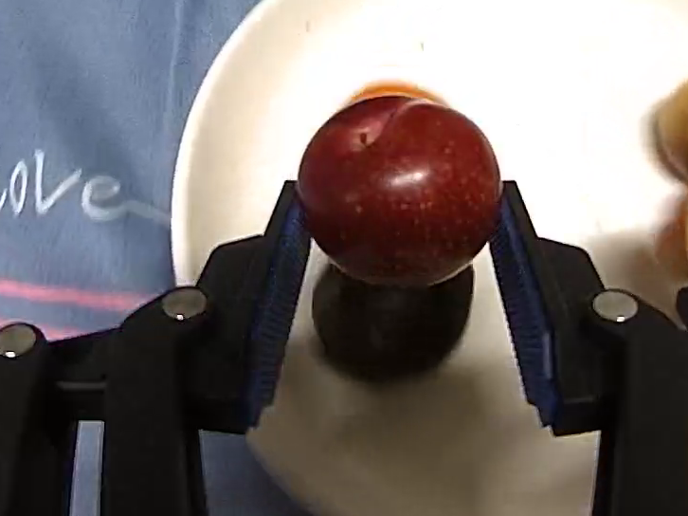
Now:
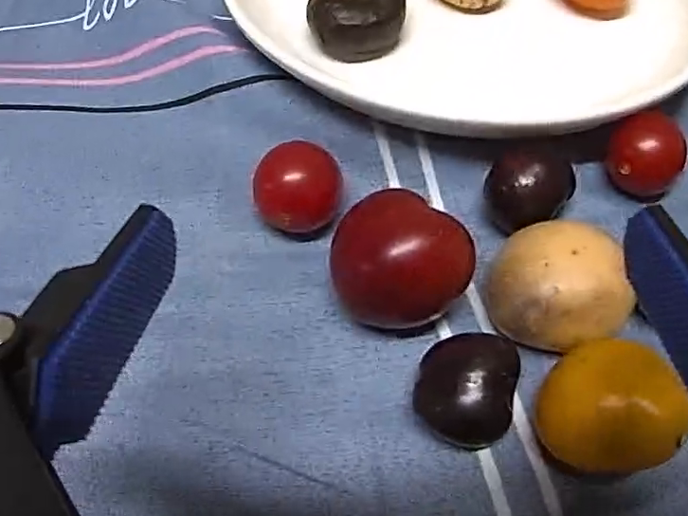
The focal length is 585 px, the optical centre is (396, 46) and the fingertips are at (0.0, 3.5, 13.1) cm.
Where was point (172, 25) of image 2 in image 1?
[95, 271]
